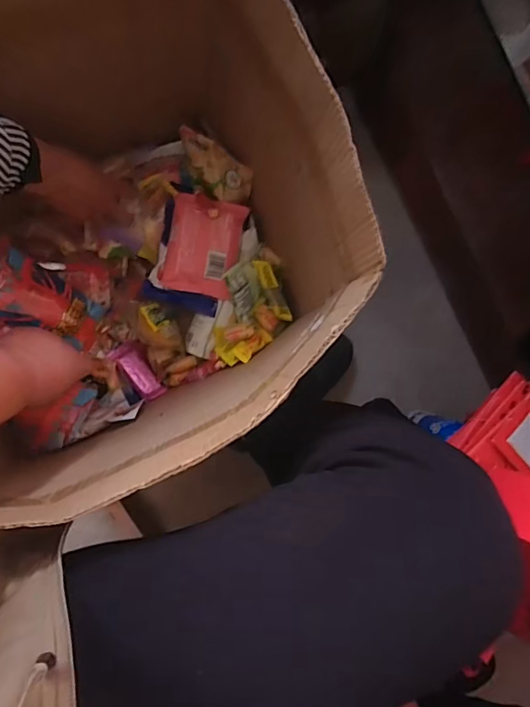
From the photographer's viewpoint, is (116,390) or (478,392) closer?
(116,390)

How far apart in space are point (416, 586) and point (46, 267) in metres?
0.661

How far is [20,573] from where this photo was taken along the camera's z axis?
35.4 cm

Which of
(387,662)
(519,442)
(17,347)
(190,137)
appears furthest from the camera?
(190,137)

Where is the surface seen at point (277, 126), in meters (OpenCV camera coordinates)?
(0.013, -0.239, 0.504)

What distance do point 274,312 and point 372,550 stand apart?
0.450 meters

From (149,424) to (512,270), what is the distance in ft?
1.840

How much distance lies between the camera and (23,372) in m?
0.433

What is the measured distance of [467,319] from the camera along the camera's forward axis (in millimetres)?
826

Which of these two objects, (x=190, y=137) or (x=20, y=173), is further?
(x=190, y=137)

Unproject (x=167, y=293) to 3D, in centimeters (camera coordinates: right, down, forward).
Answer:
(-14.1, -8.7, 69.5)

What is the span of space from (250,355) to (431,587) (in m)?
0.426

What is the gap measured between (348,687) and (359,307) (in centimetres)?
25.7

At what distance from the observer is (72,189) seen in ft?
1.818

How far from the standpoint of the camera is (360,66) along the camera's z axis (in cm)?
72.1

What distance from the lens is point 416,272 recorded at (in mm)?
849

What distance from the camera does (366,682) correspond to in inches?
11.93

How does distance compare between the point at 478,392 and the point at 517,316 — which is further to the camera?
the point at 478,392

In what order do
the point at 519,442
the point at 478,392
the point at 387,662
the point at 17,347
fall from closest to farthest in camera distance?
the point at 387,662 → the point at 17,347 → the point at 519,442 → the point at 478,392

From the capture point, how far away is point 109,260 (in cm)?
74.8

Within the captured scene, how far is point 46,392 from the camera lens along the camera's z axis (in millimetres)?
484

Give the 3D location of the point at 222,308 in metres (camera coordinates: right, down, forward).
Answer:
(-0.062, -0.067, 0.712)

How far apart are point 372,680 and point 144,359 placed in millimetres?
537
